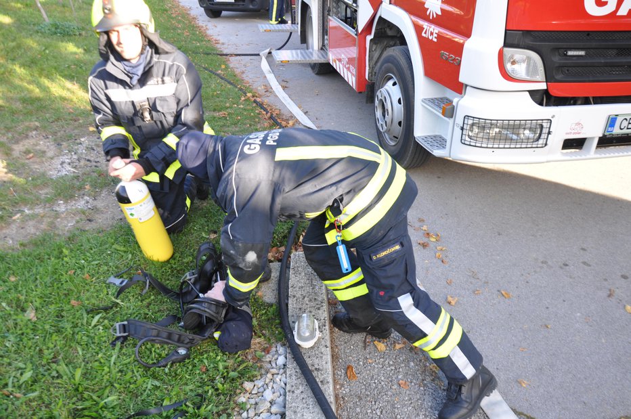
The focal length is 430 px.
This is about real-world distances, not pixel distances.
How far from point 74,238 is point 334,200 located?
2543 millimetres

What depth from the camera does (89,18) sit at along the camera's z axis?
34.4 feet

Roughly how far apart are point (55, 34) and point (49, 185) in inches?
249

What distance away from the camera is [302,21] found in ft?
25.7

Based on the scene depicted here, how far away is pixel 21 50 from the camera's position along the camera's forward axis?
7418mm

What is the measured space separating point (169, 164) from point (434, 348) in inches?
86.5

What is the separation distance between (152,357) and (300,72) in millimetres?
6611

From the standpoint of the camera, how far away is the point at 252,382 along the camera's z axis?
2.39 metres

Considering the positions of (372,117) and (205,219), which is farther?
(372,117)

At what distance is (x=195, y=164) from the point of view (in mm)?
2055

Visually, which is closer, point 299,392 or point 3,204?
point 299,392

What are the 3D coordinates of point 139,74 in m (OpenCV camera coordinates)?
(-1.29, -0.99, 3.12)

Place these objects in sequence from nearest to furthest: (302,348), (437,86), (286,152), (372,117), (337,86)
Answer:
(286,152)
(302,348)
(437,86)
(372,117)
(337,86)

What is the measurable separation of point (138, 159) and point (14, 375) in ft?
4.95

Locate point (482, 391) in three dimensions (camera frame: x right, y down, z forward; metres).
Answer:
(0.85, 0.93, 2.18)

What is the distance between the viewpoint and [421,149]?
4.18 m

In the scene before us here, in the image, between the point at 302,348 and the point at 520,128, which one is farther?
the point at 520,128

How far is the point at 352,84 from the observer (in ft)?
17.2

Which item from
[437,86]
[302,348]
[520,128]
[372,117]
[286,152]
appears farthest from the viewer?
[372,117]

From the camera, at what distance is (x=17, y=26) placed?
9039 millimetres

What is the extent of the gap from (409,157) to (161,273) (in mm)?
2509

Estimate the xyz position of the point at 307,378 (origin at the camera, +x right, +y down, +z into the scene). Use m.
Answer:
(-0.04, 0.88, 2.23)

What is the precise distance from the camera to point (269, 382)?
94.0 inches
